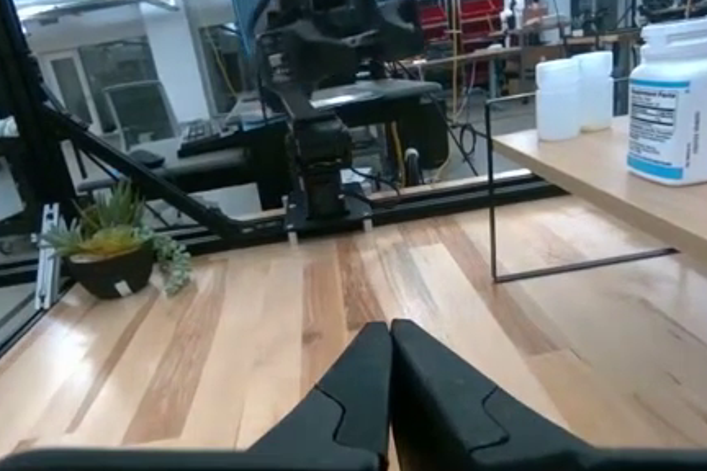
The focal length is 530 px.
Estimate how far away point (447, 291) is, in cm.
54.1
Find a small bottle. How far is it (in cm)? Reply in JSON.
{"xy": [558, 118], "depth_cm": 42.9}
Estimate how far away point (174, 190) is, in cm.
76.8
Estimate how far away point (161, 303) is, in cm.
62.8
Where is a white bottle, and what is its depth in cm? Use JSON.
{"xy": [686, 76], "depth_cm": 27.4}
